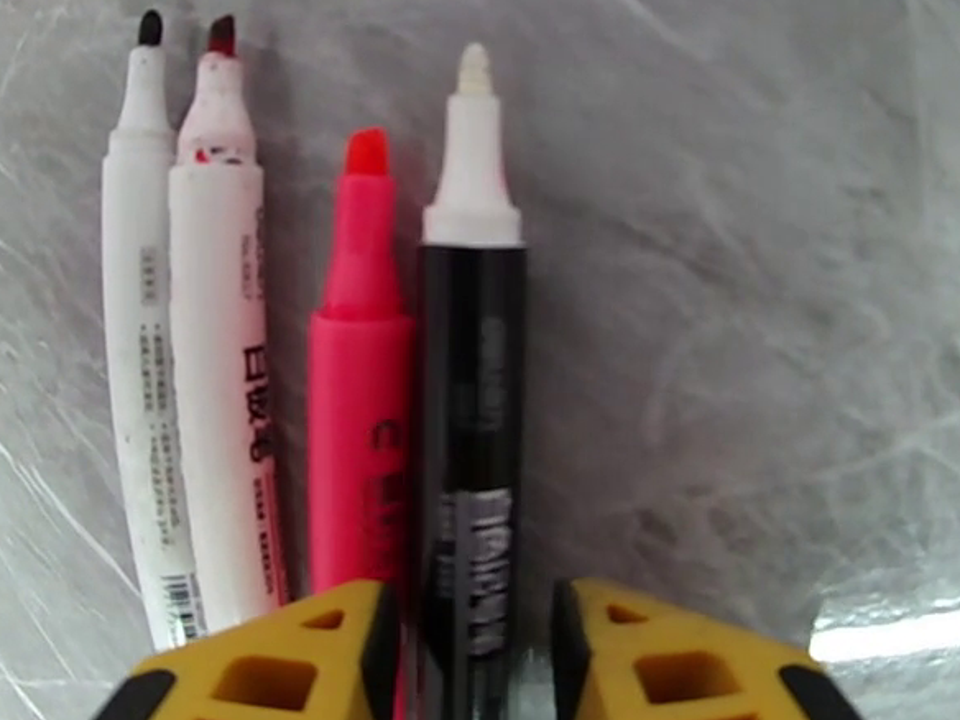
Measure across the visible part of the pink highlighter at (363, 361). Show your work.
Real span ≈ 1.5 cm
Opposite edges: (310, 359), (415, 363)
Span in the image = √((415 - 310)² + (363 - 359)²) = 105 px
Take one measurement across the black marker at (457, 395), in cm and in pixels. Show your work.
Real span ≈ 1.3 cm
Opposite edges: (420, 395), (524, 395)
Span in the image = 524 - 420 = 104 px
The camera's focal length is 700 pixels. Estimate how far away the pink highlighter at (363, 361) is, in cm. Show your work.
Distance = focal length · real span / span in the image = 700 · 1.5 / 105 = 10.0 cm
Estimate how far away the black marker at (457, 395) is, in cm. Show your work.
Distance = focal length · real span / span in the image = 700 · 1.3 / 104 = 8.8 cm
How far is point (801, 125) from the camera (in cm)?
8.5
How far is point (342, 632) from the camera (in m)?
0.073
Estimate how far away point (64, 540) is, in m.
0.133
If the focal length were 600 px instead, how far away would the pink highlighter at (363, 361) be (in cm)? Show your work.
Distance = focal length · real span / span in the image = 600 · 1.5 / 105 = 8.6 cm
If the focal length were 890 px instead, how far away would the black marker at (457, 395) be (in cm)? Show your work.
Distance = focal length · real span / span in the image = 890 · 1.3 / 104 = 11.1 cm
